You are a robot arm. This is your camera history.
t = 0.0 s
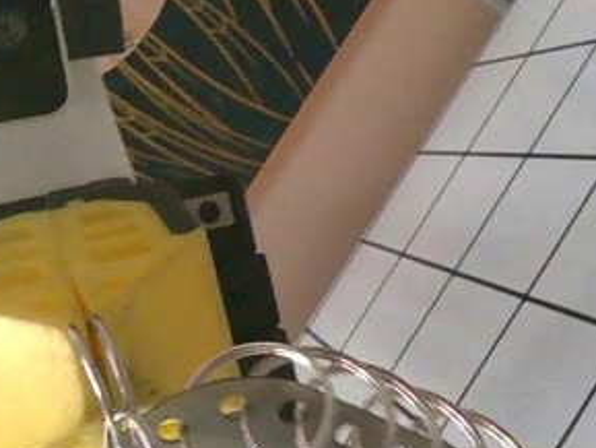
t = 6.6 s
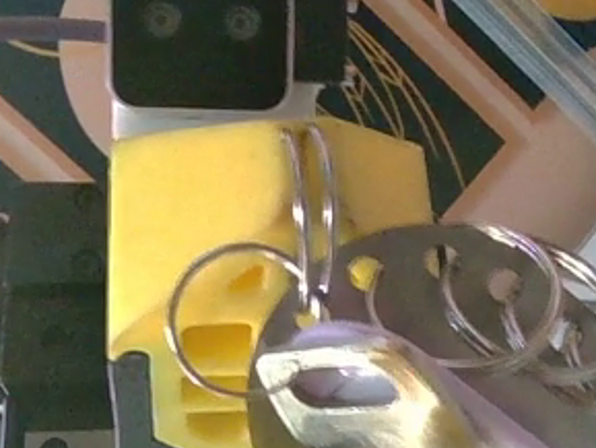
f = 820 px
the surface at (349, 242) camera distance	104 mm
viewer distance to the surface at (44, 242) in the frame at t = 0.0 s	152 mm
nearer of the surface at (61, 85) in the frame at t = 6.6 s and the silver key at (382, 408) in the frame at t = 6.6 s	the silver key at (382, 408) in the frame at t = 6.6 s
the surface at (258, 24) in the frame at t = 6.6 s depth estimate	186 mm
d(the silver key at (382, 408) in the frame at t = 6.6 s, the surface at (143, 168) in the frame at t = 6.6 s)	46 mm
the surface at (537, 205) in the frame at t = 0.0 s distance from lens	542 mm
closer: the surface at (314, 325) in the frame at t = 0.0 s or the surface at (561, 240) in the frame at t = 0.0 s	the surface at (561, 240) in the frame at t = 0.0 s
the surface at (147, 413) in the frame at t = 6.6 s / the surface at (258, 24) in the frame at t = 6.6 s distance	99 mm
